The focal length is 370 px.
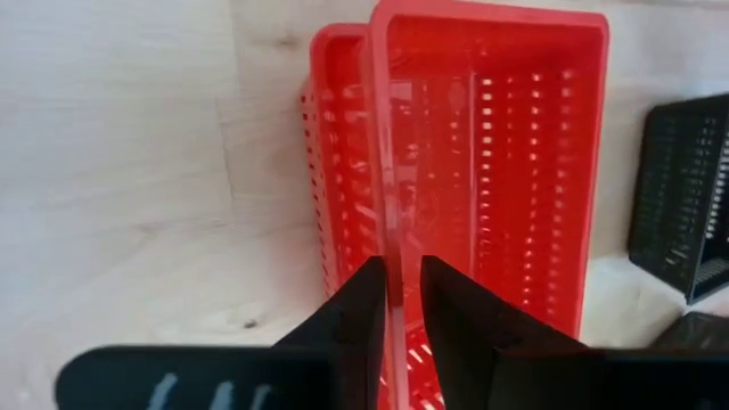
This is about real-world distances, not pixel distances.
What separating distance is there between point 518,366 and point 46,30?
0.536ft

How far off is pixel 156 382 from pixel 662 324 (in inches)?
19.23

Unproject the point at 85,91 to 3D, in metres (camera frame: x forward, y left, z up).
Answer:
(0.127, 0.097, 0.041)

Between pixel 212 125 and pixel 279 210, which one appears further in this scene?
pixel 279 210

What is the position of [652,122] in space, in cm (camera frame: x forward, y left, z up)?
(27.4, -21.4, 6.5)

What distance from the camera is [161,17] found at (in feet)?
0.433

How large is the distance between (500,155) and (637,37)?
16.7 cm

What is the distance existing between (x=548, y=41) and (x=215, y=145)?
135 millimetres

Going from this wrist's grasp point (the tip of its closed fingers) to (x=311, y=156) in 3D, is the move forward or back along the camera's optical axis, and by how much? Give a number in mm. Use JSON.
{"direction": "forward", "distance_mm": 54}

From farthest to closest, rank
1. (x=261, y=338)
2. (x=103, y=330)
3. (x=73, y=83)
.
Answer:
1. (x=261, y=338)
2. (x=103, y=330)
3. (x=73, y=83)

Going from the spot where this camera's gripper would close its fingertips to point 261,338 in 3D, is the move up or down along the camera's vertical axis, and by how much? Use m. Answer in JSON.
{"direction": "down", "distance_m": 0.045}

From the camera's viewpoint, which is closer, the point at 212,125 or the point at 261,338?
the point at 212,125

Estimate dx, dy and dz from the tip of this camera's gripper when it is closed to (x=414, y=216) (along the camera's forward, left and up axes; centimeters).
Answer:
(7.6, -1.4, 1.5)

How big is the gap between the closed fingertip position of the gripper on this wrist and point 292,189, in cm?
8.0

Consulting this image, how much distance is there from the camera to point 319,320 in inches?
2.60

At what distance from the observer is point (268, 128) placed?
0.158 meters

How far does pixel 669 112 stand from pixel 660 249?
0.102 meters

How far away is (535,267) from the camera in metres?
0.183

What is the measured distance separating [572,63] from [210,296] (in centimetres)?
18.2

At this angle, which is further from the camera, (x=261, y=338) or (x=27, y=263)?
(x=261, y=338)

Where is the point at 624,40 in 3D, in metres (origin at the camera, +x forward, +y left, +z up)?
(0.249, -0.175, 0.114)

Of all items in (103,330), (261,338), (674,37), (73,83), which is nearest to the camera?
(73,83)

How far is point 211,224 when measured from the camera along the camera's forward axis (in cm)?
15.7

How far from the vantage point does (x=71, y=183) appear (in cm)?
13.2

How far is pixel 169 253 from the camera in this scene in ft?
0.499

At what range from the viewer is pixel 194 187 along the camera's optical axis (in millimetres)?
150

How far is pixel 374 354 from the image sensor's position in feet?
0.219
